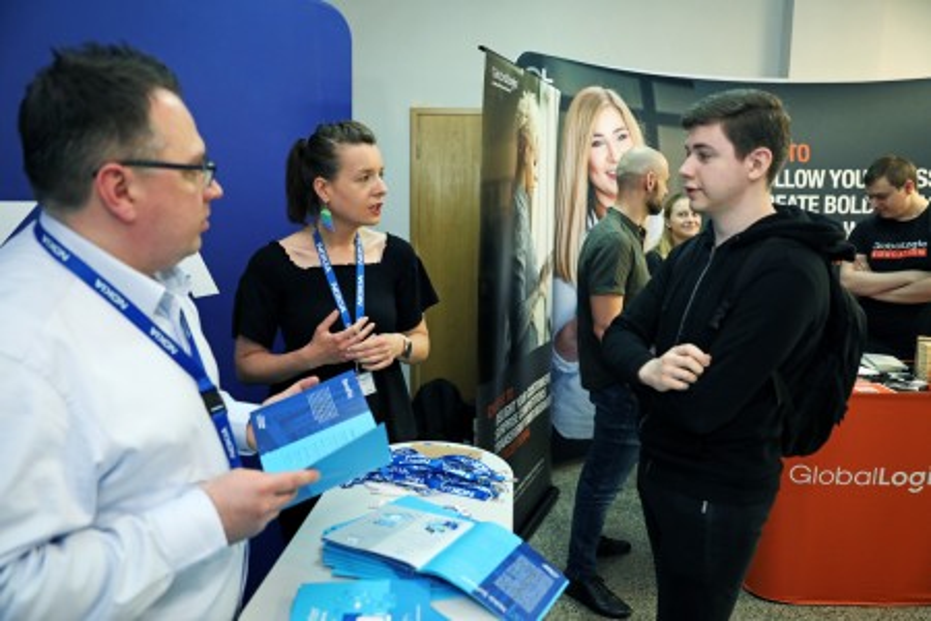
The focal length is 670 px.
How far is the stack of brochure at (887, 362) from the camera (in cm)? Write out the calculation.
Edges: (861, 361), (908, 367)
True size ≈ 19.9 cm
Apparent size = √((908 − 861)² + (367 − 361)²) = 47 px
Depth = focal length × true size / apparent size = 670 × 19.9 / 47 = 283.7 cm
